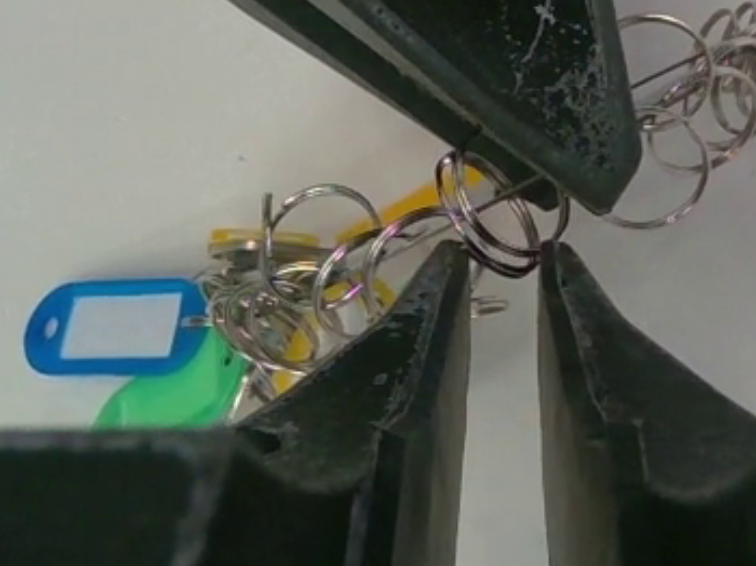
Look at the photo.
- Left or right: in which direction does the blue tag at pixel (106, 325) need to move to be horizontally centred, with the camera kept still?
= right
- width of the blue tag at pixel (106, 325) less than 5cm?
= yes
